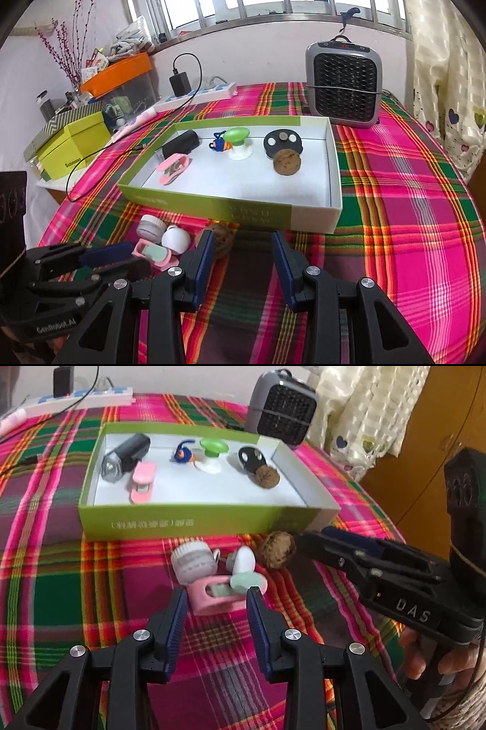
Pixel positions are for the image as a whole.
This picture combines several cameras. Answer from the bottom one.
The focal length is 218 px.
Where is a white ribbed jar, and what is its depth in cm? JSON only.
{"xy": [193, 563], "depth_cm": 12.8}
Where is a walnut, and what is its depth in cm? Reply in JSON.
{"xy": [278, 549], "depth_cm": 15.5}
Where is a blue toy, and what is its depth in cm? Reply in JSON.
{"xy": [184, 454], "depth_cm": 22.1}
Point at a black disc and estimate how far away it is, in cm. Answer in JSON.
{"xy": [251, 459], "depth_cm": 24.8}
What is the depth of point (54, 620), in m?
0.098
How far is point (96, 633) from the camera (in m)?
0.104
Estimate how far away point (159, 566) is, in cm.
14.5
